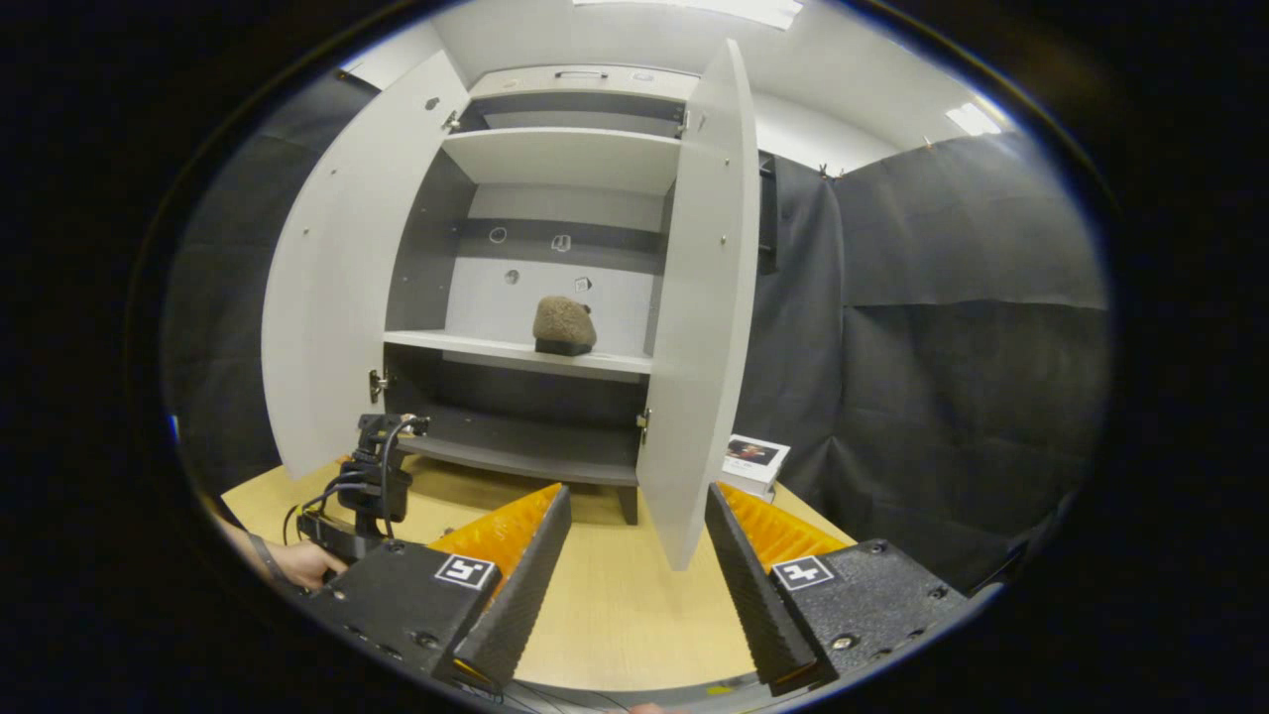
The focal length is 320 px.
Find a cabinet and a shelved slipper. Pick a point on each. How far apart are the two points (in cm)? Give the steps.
Cabinet: at (555, 158), depth ≈ 50.5 cm
Shelved slipper: at (564, 326), depth ≈ 40.0 cm
Difference in the image plane ≈ 43.2 cm
Depth difference = 50.5 - 40.0 = 10.5 cm
Straight-line distance = √(difference in the image plane² + depth difference²) = √(43.2² + 10.5²) = 44.5 cm
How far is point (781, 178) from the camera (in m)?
0.97
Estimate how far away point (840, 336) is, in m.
1.01
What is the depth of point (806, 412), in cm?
105.1
